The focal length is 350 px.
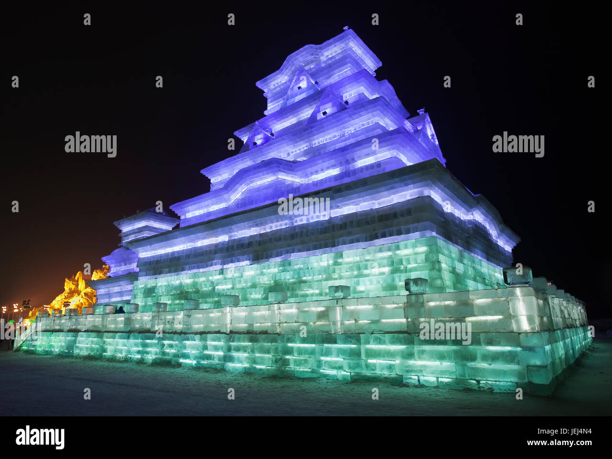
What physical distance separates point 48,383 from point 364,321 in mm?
9140

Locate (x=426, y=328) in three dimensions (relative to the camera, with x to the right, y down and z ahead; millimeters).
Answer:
(3116, 2552, 8927)

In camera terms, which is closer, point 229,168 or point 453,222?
point 453,222

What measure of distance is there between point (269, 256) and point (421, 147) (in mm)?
10024

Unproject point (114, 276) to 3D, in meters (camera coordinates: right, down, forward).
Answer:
(-20.05, 4.92, 35.94)

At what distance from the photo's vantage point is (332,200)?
17.4 m

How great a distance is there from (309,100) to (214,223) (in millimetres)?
11172

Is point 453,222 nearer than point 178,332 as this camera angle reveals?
No

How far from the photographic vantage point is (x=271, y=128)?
2753 centimetres

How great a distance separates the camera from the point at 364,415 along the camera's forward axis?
19.3 ft

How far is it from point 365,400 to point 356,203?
10.9m

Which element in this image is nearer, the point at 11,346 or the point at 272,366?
the point at 272,366

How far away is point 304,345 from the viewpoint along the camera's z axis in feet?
34.9

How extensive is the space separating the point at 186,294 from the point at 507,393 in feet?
62.9

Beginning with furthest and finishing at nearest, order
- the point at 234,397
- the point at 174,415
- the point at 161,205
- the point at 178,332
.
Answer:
the point at 161,205 → the point at 178,332 → the point at 234,397 → the point at 174,415

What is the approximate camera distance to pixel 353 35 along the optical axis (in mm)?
26441

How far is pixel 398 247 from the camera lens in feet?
49.6

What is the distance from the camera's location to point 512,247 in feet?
89.9

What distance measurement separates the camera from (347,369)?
31.9 feet

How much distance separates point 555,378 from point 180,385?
30.6 ft

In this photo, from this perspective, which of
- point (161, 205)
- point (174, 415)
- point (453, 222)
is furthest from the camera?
point (161, 205)

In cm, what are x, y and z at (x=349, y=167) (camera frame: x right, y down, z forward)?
(237, -339, 1900)

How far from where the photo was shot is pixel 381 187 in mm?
15944
